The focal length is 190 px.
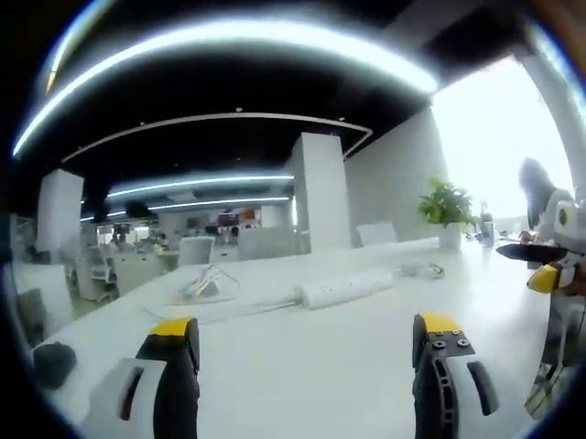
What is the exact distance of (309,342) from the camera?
0.709 ft

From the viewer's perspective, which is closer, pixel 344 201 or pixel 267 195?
pixel 344 201

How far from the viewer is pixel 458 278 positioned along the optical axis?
0.344 metres

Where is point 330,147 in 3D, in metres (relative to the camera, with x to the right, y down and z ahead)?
(0.537, -1.488, 3.296)

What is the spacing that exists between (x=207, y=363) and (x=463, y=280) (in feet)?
1.682

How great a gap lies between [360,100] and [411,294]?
2.923 m

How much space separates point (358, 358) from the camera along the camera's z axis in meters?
0.170

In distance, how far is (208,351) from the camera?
18.5 centimetres

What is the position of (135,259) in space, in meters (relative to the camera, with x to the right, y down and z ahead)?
(-2.203, 0.400, 1.858)

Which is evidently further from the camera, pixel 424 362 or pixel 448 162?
pixel 448 162

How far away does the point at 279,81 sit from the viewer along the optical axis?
2.031 metres

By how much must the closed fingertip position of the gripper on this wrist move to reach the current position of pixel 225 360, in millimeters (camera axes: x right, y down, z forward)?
(-83, 100, 48)

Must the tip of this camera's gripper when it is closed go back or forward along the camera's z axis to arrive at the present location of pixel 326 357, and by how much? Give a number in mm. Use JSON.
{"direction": "forward", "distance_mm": 58}

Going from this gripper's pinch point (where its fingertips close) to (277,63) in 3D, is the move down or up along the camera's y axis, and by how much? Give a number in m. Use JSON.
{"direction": "up", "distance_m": 2.072}

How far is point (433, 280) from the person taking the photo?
0.377 metres

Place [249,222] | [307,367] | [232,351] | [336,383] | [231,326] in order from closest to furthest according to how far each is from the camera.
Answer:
1. [336,383]
2. [307,367]
3. [232,351]
4. [231,326]
5. [249,222]

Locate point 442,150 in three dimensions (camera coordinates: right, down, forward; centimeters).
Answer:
(167.9, -93.2, 169.7)

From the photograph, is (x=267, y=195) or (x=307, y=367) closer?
(x=307, y=367)

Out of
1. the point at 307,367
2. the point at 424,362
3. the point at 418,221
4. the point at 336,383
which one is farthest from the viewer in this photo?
the point at 418,221

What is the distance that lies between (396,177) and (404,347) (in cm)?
285.1

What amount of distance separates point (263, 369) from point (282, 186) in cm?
489.2

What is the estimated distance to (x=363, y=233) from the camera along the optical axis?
161.9cm

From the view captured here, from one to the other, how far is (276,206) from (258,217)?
541 millimetres

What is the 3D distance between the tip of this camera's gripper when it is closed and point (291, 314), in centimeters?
20.3

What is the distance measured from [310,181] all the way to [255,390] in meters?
3.246

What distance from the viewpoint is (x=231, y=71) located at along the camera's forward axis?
174.2cm

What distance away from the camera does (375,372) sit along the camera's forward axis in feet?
0.465
